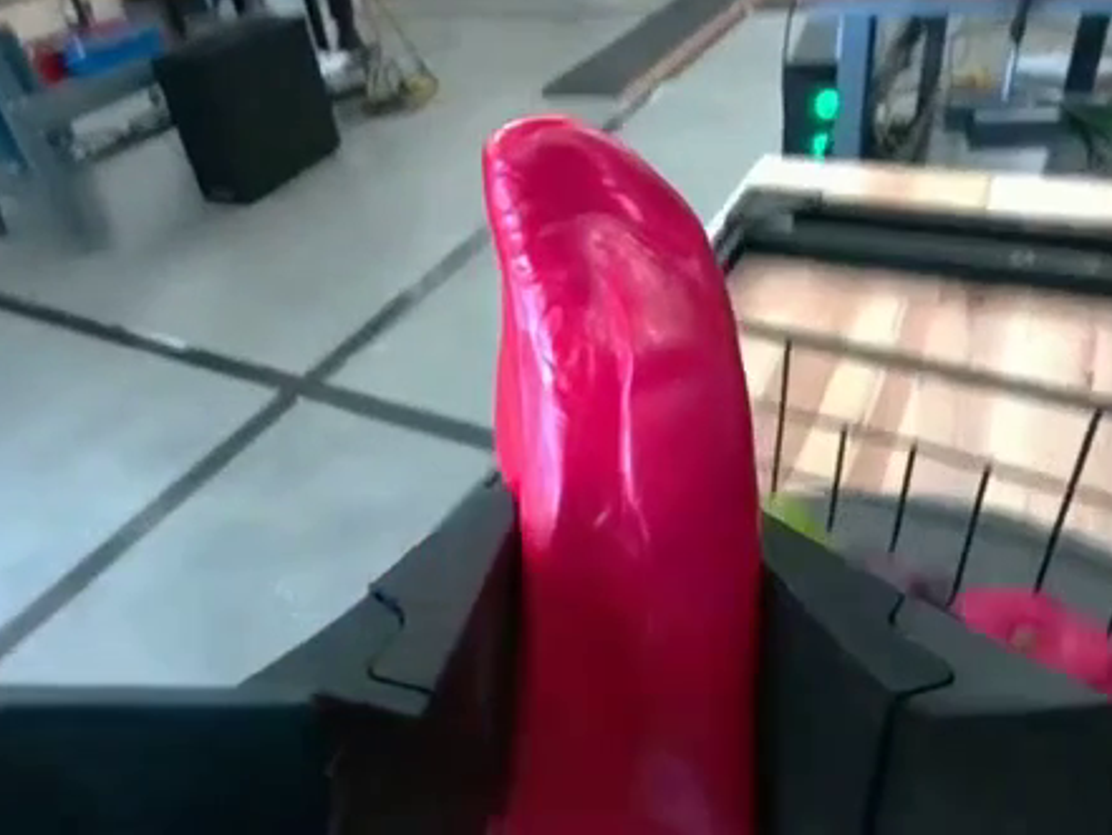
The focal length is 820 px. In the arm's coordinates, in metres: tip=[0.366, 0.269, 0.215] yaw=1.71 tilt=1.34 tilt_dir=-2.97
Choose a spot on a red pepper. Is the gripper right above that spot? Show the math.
Red pepper: pixel (619, 382)
Spot straight below the gripper: (622, 530)
Gap right in the picture: about 0.002 m
Gap up in the picture: about -0.009 m (as if seen from straight overhead; perspective puts the point's pixel above the landing spot)
Picture right, in the arm's axes = (cos(yaw), sin(yaw)) = (cos(1.71), sin(1.71)) = (-0.139, 0.990)
Picture up, in the arm's axes = (-sin(yaw), cos(yaw)) = (-0.990, -0.139)
Move = gap right * picture right + gap up * picture up = 0.002 * (-0.139, 0.990) + (-0.009) * (-0.990, -0.139) = (0.009, 0.003) m
Goal = tip + move = (0.366, 0.269) + (0.009, 0.003) = (0.375, 0.272) m
Distance to move = sqrt(0.009^2 + 0.003^2) = 0.009 m
Lined up (within 0.02 m)? 0.009 < 0.02, so yes
